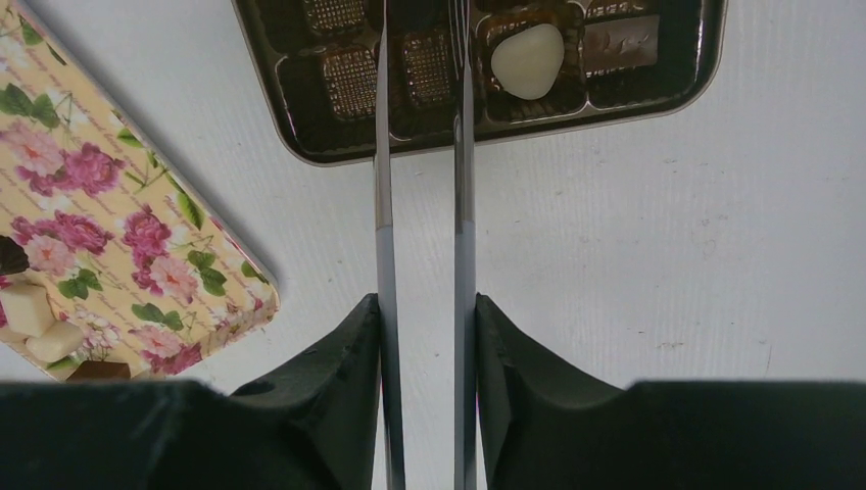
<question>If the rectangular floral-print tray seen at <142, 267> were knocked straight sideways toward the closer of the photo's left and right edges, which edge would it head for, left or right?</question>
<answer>left</answer>
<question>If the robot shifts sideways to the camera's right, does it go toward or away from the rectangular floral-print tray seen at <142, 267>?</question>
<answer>away from</answer>
